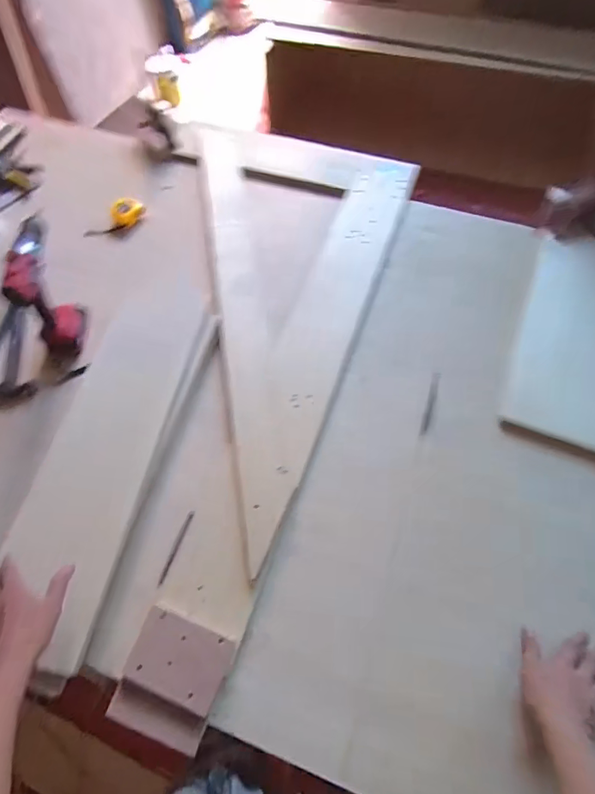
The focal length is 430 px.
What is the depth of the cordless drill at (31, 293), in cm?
86.8
